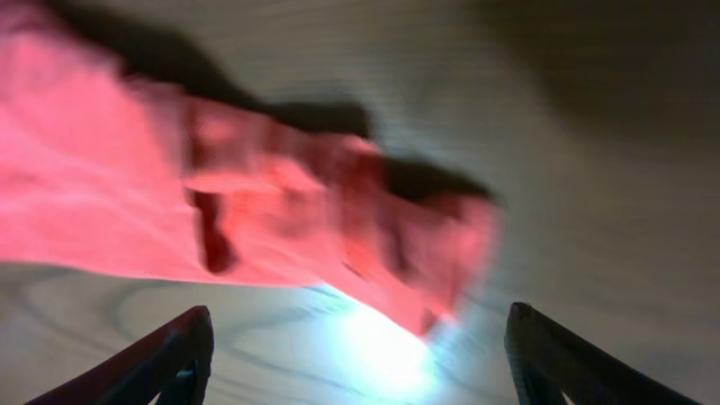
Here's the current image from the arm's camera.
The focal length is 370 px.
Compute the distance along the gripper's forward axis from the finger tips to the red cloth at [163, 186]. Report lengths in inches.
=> 4.3 inches
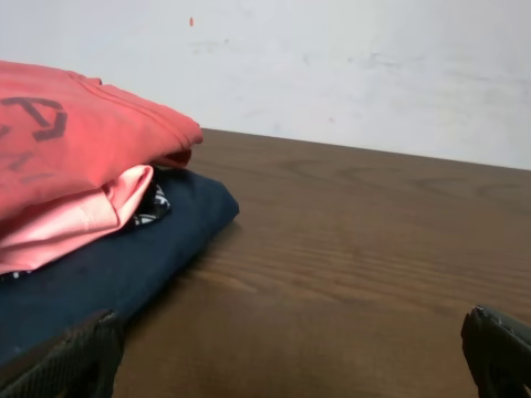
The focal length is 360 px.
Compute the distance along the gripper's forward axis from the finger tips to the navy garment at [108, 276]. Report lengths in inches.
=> 4.7 inches
